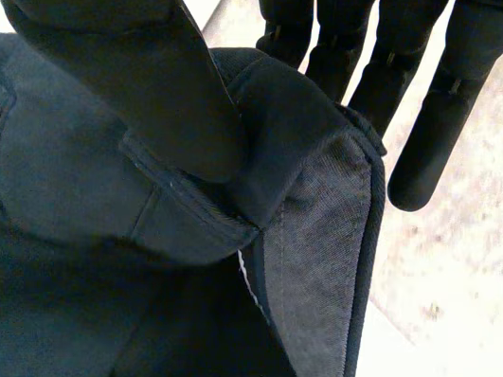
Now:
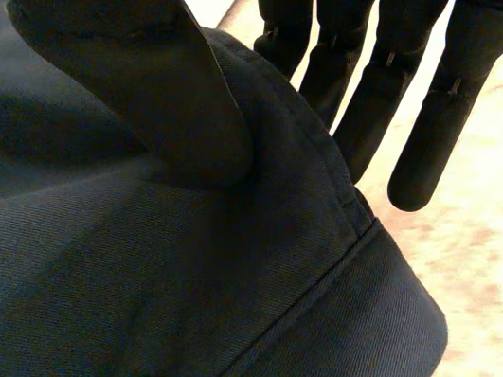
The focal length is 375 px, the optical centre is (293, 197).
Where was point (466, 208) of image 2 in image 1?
out of view
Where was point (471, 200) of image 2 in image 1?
out of view
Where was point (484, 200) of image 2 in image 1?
out of view
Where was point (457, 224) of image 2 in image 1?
out of view
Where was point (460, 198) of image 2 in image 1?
out of view
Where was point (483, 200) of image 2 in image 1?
out of view
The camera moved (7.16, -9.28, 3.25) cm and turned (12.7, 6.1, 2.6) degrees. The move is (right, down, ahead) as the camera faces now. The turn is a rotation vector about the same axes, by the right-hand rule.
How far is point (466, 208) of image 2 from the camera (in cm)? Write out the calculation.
In image 1: out of view, so can't triangulate
Depth ≈ 57.3 cm
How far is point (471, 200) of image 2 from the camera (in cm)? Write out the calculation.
In image 1: out of view, so can't triangulate
Depth ≈ 57.3 cm
